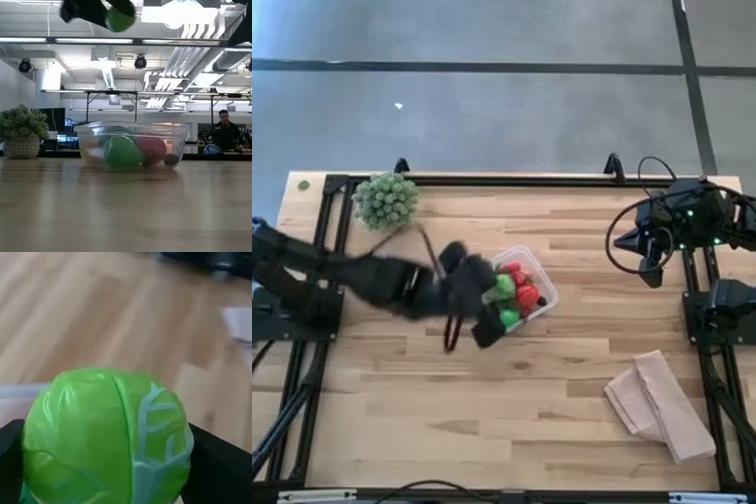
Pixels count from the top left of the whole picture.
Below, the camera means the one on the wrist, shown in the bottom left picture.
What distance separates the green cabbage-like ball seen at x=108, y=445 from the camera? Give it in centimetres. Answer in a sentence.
The range from the camera to the green cabbage-like ball seen at x=108, y=445 is 8.2 centimetres.
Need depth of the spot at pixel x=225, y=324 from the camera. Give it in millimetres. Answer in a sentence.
Seen from the camera, the spot at pixel x=225, y=324 lies at a depth of 479 millimetres.
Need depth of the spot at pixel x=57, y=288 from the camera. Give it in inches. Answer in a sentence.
The camera sees the spot at pixel x=57, y=288 at a depth of 19.0 inches.
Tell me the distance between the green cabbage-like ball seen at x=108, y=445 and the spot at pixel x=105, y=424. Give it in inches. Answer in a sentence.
The segment joining the green cabbage-like ball seen at x=108, y=445 and the spot at pixel x=105, y=424 has a length of 0.2 inches.
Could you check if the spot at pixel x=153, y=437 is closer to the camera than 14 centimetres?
yes
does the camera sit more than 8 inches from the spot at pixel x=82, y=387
no
